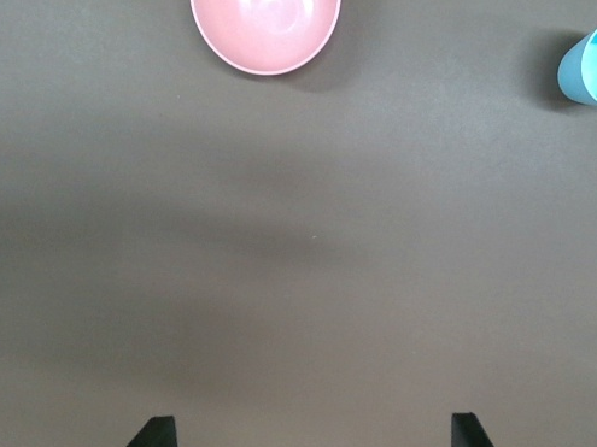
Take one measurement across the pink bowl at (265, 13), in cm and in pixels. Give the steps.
Physical span ~ 12.9 cm
Edges: (194, 17), (338, 17)
Span in the image = 338 - 194 = 144 px
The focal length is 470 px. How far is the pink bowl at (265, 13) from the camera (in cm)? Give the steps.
Depth = focal length * physical span / span in the image = 470 * 12.9 / 144 = 42.1 cm
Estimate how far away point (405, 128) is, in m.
0.478
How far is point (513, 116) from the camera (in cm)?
46.9
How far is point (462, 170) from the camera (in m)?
0.486
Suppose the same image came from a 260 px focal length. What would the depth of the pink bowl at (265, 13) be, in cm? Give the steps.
Depth = focal length * physical span / span in the image = 260 * 12.9 / 144 = 23.3 cm
